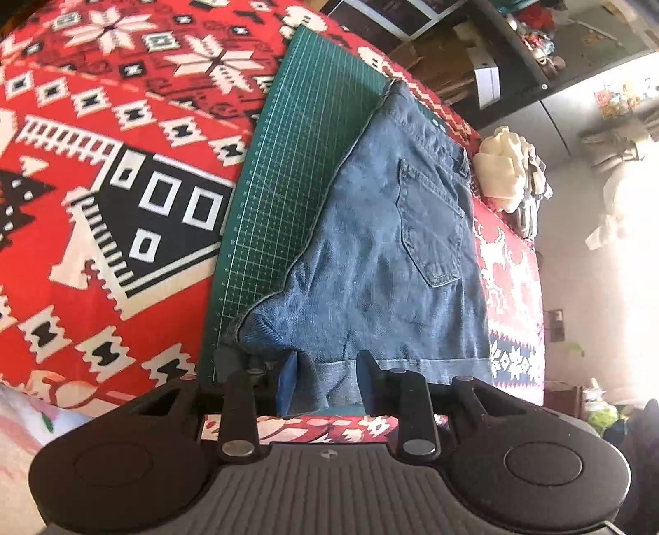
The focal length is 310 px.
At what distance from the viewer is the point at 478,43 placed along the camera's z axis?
1.014 meters

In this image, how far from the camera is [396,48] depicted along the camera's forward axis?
124.1 cm

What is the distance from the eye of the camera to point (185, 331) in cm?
17.7

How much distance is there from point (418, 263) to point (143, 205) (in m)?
0.245

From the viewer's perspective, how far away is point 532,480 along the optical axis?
0.143 feet

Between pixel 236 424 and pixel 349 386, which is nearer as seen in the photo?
pixel 236 424

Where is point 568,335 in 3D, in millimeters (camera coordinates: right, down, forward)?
(1232, 250, 1214)

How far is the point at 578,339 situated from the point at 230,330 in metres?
1.665

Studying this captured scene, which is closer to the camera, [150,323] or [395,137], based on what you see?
[150,323]

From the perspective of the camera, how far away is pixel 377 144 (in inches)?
10.88

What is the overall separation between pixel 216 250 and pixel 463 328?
26.3 cm

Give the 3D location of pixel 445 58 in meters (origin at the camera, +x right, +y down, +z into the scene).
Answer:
(0.563, -1.115, 1.106)

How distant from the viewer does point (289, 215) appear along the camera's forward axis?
9.32 inches

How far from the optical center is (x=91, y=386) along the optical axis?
13.3 centimetres

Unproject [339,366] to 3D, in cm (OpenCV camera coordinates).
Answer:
(0.6, 5.5, 20.9)

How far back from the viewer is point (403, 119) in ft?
0.971

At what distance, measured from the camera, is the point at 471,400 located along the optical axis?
8.1 centimetres

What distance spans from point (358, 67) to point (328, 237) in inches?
12.09

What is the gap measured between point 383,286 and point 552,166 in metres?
1.852

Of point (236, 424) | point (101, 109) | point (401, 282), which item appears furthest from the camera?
point (401, 282)

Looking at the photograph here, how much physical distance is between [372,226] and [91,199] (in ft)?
0.716

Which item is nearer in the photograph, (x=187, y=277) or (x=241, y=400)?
(x=241, y=400)

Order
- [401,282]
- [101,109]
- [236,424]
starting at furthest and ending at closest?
1. [401,282]
2. [101,109]
3. [236,424]
